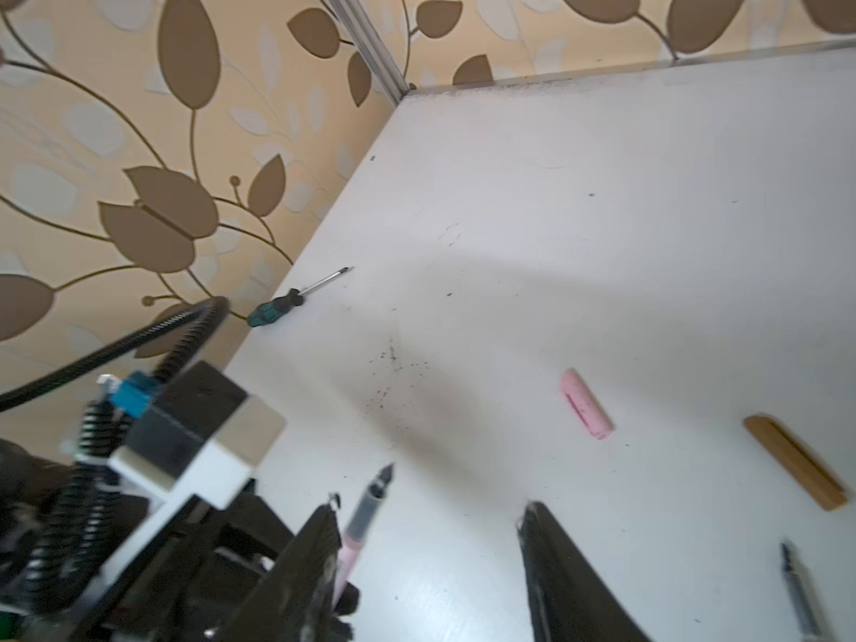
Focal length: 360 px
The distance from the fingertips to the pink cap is 256 mm.
